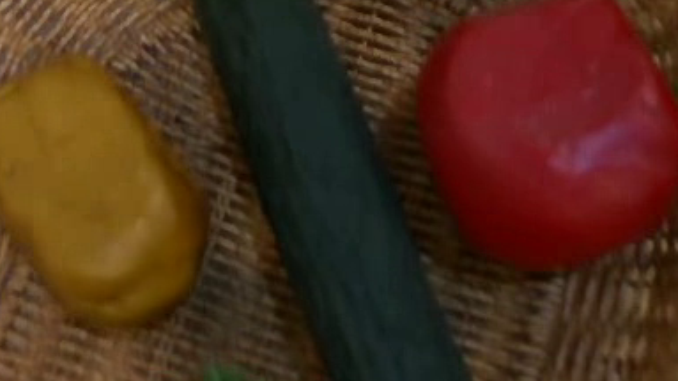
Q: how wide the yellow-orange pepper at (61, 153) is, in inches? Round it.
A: 2 in.
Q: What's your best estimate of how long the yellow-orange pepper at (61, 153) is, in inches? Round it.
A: 3 in.
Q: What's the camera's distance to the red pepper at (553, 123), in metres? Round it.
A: 0.28 m.
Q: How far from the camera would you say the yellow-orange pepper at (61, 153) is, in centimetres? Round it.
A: 31 cm.
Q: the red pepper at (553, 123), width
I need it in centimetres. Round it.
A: 6 cm.
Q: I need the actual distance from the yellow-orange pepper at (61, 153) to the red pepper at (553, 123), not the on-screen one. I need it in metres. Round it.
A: 0.14 m.
